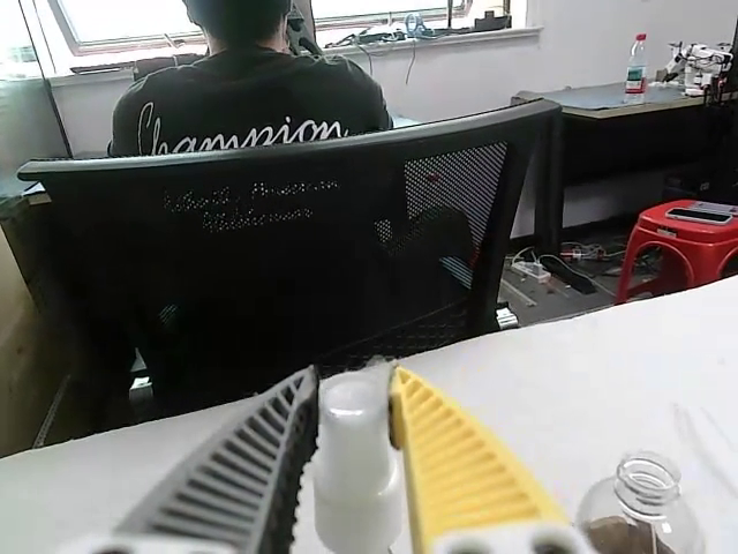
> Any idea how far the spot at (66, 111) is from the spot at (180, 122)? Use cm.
Approximately 137.7 cm.
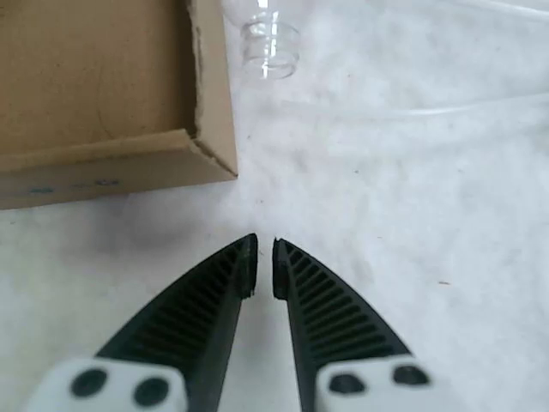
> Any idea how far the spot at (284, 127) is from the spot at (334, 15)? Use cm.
Approximately 5.2 cm.
